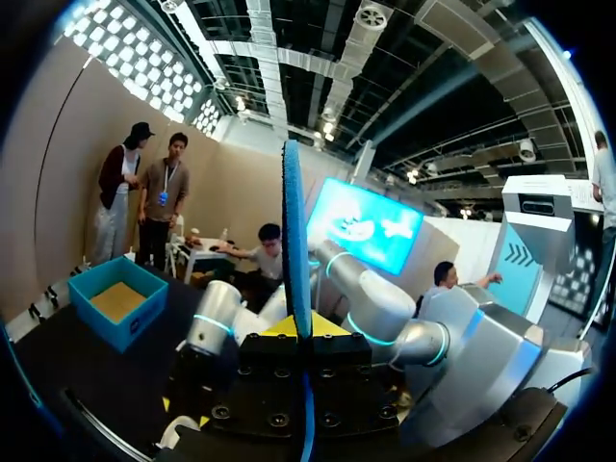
| the point at (223, 118) camera range | 620 centimeters |
| nearest to cam (the point at (274, 199)|the point at (315, 217)) | The point at (315, 217) |
| the point at (236, 158) camera depth | 240 centimeters |
| the point at (198, 91) camera range | 426 centimeters |
| direct distance the point at (198, 91)–the point at (409, 194) | 792 centimeters |
| estimated 3D distance, the point at (223, 118) to the point at (234, 261) | 652 centimeters |
